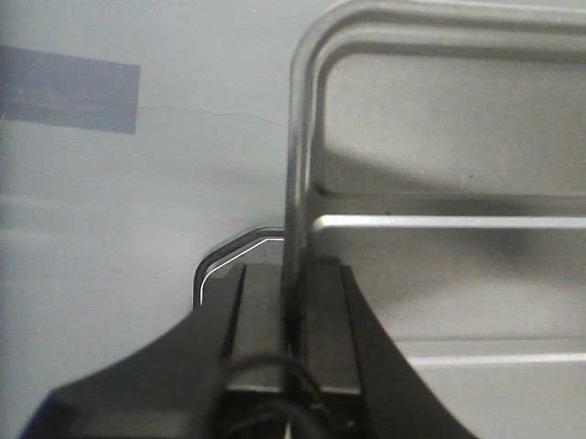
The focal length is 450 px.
Prompt: In this image, which is closer: pixel (556, 247) or pixel (373, 389)?
Response: pixel (373, 389)

Prompt: Which of these is closer to the viewer: pixel (493, 28) or pixel (199, 327)?
Response: pixel (199, 327)

Prompt: Which is the far one, pixel (306, 37) or pixel (537, 383)?
Response: pixel (537, 383)

Prompt: From this vantage point, how far off is the silver tray seen at (439, 137)? Roughly is fine.
Response: 142 mm

Prompt: What depth would a depth sensor at the camera report for pixel (579, 232)? Roughly is fine.
Response: 154 mm

Prompt: Please estimate how far the silver tray seen at (439, 137) lies from pixel (373, 389). Roughly is fine.
Response: 94 mm

